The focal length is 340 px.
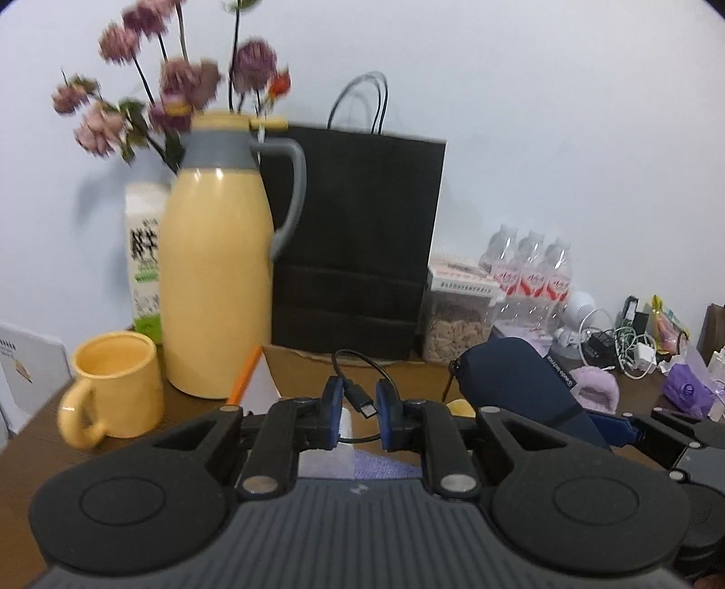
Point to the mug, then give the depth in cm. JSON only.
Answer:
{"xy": [116, 385], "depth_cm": 24.0}

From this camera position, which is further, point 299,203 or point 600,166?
point 600,166

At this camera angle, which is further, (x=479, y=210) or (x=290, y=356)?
(x=479, y=210)

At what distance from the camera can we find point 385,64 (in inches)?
18.35

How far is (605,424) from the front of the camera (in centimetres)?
15.4

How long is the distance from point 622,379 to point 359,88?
2.367ft

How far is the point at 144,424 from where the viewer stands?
27.0 cm

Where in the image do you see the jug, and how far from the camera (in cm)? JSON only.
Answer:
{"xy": [218, 281], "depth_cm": 31.5}

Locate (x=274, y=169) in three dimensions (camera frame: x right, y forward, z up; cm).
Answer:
(-11.8, 43.1, 18.4)

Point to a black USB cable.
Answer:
(358, 399)

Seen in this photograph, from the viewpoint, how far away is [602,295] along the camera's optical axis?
2.042 feet

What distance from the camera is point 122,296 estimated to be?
0.58 meters

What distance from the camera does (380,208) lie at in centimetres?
44.5

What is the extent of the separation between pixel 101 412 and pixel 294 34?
612mm

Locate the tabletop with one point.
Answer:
(36, 435)

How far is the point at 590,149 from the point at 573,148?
0.155 ft

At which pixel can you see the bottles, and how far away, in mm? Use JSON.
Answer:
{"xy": [530, 272], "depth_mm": 555}

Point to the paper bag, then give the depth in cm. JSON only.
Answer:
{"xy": [358, 245], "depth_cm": 46.2}

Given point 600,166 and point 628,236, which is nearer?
point 600,166

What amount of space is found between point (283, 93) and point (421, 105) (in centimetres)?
29.2

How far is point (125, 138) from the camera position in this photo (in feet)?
1.08

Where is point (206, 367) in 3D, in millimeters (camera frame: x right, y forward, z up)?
(-166, 335, -70)

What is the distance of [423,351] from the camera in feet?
1.68
